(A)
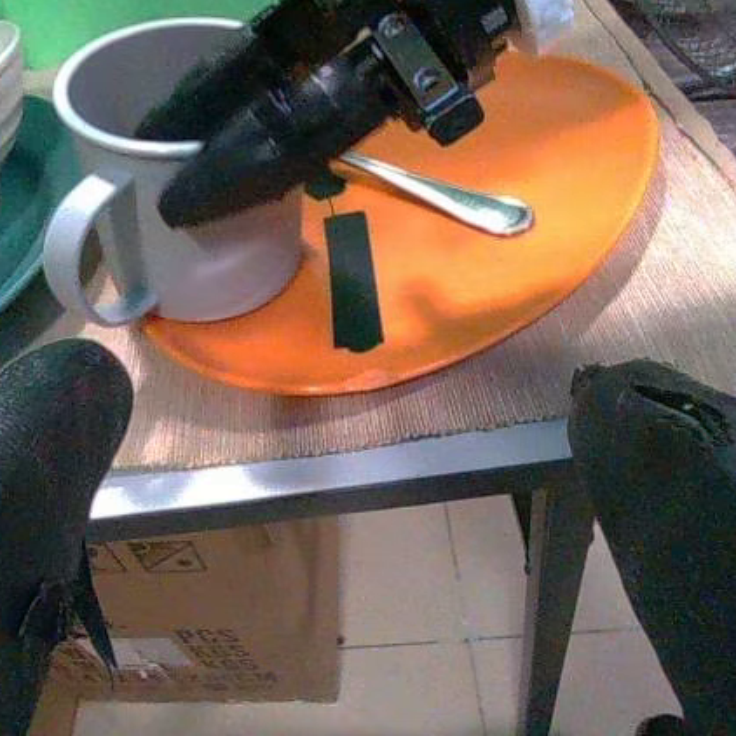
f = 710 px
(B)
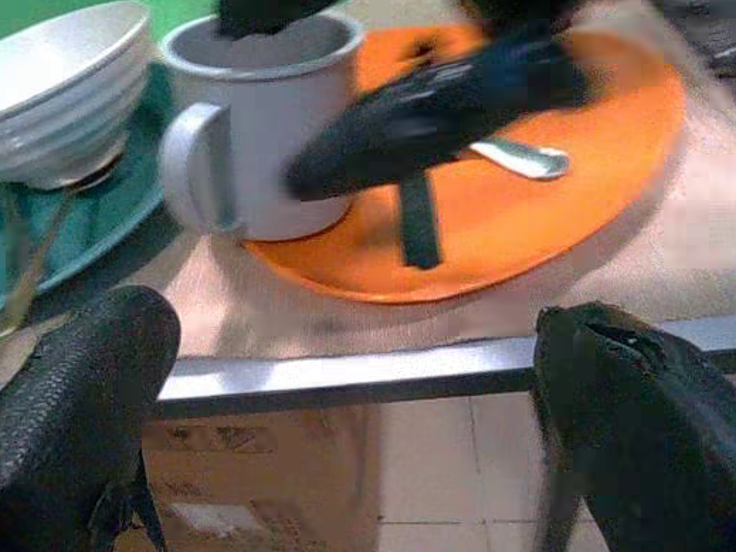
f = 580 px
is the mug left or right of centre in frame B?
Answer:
left
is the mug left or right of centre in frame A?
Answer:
left
